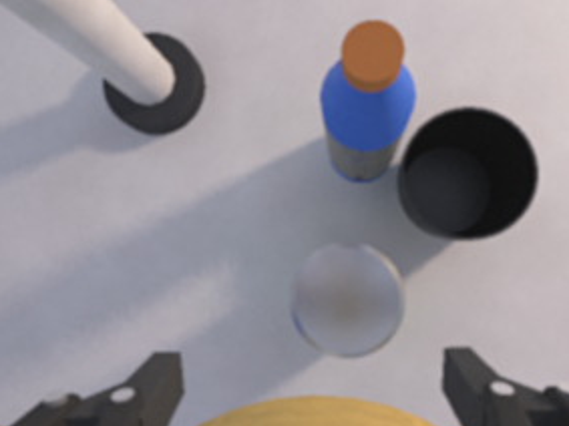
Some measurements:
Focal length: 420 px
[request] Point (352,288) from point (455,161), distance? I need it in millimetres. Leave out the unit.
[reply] 175
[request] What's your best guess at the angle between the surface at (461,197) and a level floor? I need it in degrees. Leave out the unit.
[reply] 0
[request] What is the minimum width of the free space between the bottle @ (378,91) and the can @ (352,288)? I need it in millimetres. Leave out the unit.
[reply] 58
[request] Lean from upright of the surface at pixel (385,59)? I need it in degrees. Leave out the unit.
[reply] 90
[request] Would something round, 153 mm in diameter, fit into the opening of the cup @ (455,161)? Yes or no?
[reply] no
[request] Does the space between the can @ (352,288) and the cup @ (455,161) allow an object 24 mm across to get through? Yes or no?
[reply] yes
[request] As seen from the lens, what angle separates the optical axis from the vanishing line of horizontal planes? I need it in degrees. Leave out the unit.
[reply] 79
